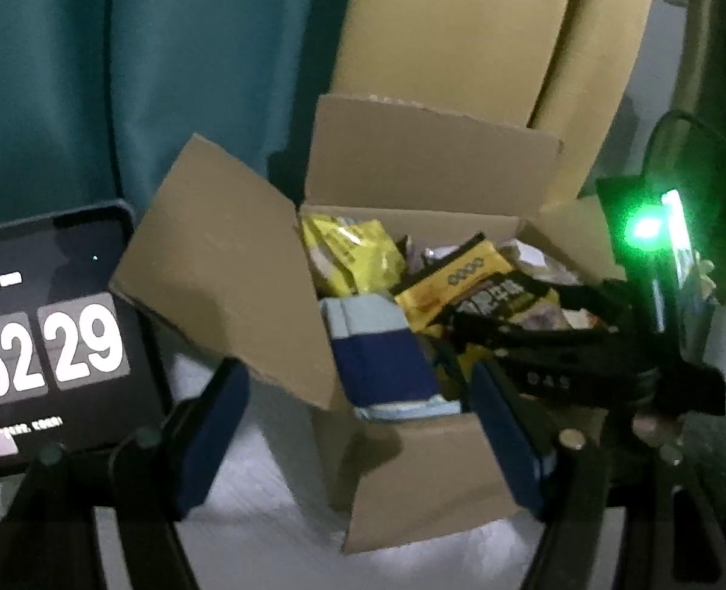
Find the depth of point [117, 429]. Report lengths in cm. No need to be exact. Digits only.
22

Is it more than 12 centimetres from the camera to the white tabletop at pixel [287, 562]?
Yes.

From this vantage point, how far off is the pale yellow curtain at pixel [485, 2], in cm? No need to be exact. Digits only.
22

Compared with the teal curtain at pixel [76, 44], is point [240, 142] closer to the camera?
No.

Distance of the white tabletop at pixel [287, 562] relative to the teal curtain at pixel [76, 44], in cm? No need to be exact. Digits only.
38

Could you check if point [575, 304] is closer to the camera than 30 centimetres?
Yes.

